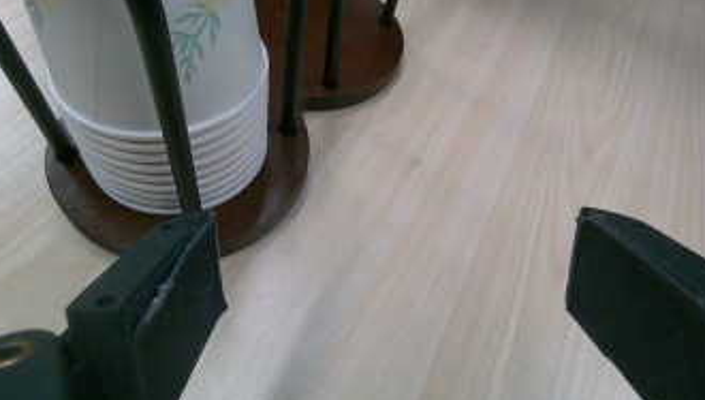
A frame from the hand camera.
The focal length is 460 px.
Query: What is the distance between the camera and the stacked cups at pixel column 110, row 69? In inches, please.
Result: 4.8 in, roughly.
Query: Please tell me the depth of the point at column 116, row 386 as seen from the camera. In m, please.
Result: About 0.065 m from the camera.
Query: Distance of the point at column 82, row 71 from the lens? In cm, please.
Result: Maybe 12.6 cm.
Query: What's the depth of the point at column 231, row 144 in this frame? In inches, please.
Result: The depth is 6.3 in.
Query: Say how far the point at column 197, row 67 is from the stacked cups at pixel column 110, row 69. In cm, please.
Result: Roughly 2.3 cm.
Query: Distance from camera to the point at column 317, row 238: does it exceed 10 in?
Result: nope
